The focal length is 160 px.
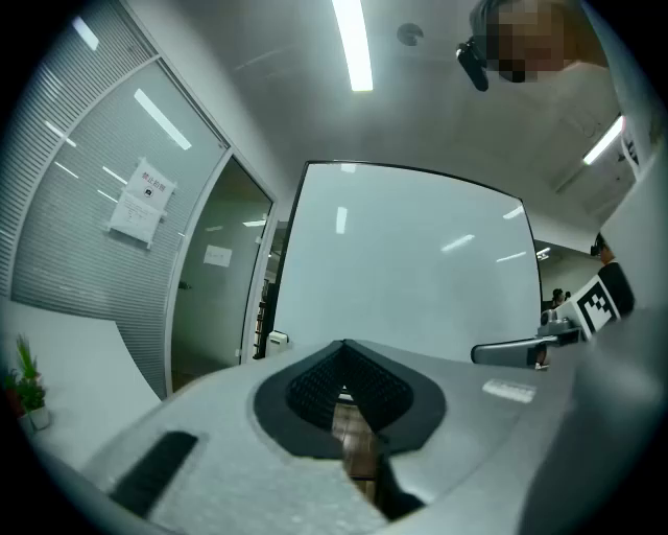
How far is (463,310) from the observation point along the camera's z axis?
17.33 inches

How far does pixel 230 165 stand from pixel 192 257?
3.091 ft

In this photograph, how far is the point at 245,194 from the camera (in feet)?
5.02

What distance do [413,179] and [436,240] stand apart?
11.32 inches

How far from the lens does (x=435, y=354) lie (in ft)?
1.37

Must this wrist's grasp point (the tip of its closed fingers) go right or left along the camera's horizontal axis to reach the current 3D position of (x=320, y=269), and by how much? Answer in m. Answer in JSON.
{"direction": "left", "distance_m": 0.062}

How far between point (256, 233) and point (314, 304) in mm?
1701

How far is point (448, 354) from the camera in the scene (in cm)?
41.1

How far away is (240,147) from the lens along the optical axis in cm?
124.9

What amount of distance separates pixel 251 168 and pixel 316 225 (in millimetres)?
1544

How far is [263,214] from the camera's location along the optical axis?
1881 millimetres

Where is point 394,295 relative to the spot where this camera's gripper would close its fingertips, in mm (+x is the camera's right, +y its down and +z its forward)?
(172, 38, 369)

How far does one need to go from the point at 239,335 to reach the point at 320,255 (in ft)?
5.80

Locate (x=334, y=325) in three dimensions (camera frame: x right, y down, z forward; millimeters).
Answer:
(-8, 184, 473)

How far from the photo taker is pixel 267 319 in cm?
48.5

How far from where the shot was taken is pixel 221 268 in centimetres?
136.9

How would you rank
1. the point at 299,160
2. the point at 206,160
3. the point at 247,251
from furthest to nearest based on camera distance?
1. the point at 299,160
2. the point at 247,251
3. the point at 206,160

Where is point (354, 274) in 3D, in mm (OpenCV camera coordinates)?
(56, 25, 506)

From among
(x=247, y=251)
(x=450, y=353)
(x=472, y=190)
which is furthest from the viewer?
(x=247, y=251)

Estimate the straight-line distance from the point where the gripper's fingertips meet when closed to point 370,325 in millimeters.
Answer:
388

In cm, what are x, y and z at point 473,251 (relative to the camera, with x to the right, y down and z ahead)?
(51.4, -5.8, 48.6)

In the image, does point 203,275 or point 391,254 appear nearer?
point 391,254

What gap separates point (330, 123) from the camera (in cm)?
166.5

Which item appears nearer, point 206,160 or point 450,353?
point 450,353

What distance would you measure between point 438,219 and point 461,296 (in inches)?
11.46

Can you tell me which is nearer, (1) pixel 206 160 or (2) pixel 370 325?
(2) pixel 370 325

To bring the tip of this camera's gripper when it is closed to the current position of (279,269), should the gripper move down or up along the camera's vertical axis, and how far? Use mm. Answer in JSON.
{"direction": "up", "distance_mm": 45}
